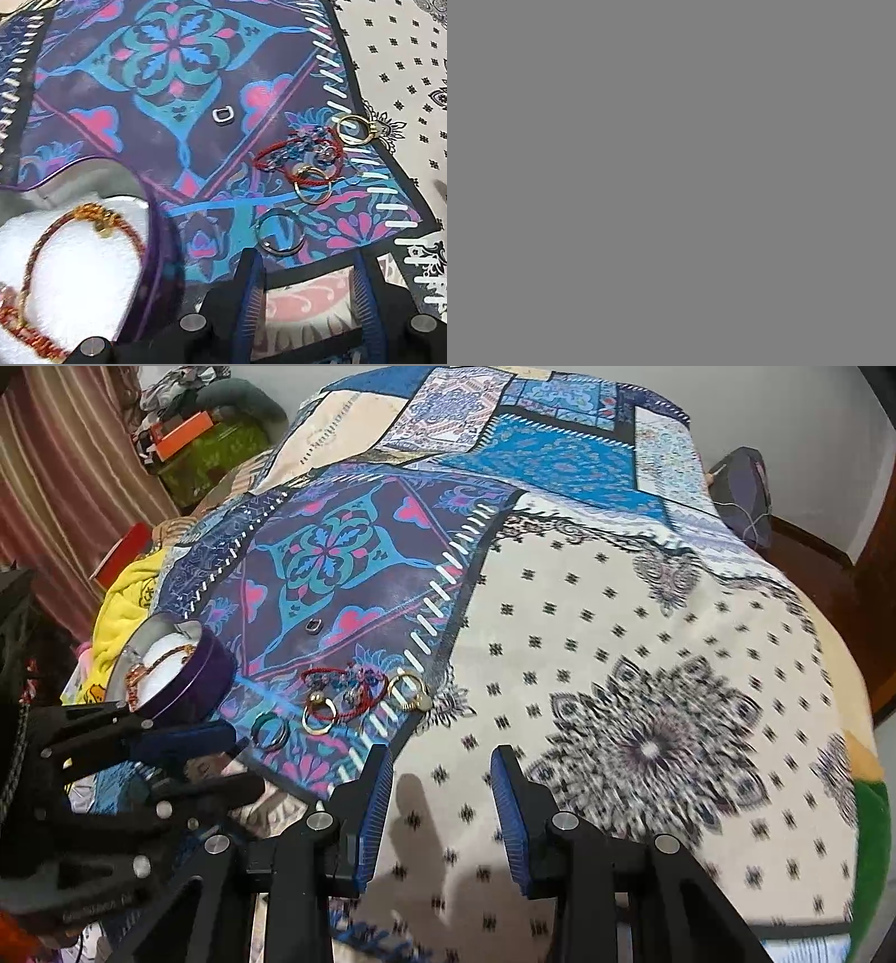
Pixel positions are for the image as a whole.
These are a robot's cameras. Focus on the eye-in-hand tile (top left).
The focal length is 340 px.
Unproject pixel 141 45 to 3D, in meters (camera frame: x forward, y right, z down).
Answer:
(0.190, -0.053, -0.079)

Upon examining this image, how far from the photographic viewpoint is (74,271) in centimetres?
11.0

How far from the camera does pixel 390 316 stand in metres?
0.075

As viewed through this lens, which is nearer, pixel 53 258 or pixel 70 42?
pixel 53 258

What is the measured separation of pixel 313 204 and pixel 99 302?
0.333 feet

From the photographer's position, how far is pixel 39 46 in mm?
197

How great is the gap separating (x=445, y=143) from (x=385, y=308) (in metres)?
0.142

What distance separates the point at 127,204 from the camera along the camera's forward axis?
0.403ft

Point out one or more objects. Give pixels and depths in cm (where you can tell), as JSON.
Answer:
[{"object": "green ring", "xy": [279, 232]}, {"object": "purple tin", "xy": [158, 260], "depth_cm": 10.7}]

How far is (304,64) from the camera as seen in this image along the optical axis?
0.185m

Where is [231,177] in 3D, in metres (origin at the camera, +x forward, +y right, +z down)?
(0.160, 0.004, -0.002)

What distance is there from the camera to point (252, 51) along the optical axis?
18.6cm

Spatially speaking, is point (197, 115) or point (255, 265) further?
point (197, 115)

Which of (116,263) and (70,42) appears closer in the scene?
(116,263)

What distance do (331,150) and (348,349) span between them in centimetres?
9.9

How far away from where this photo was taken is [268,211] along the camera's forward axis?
15.2 cm

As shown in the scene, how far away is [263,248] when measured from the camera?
0.467 feet
